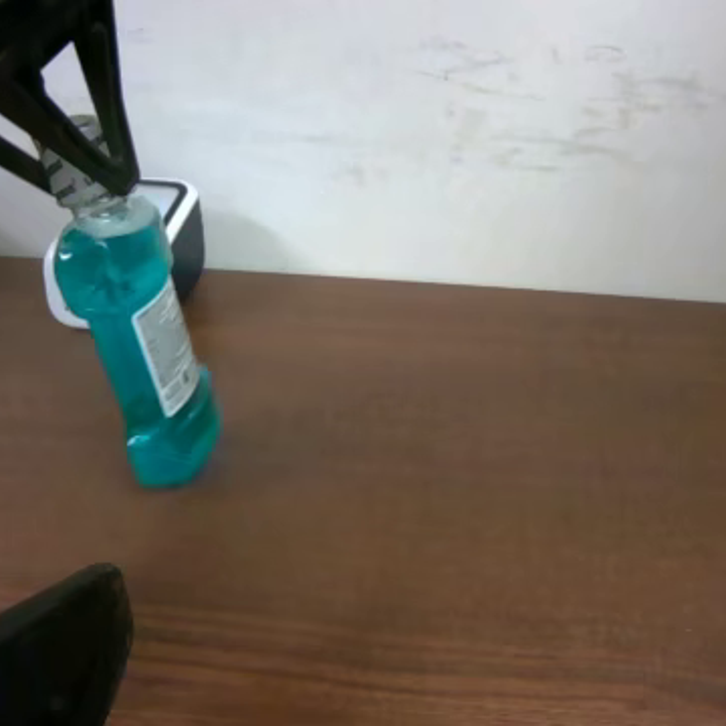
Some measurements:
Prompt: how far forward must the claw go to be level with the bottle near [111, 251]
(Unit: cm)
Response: 19.9

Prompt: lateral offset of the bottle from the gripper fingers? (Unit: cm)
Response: left 14.3

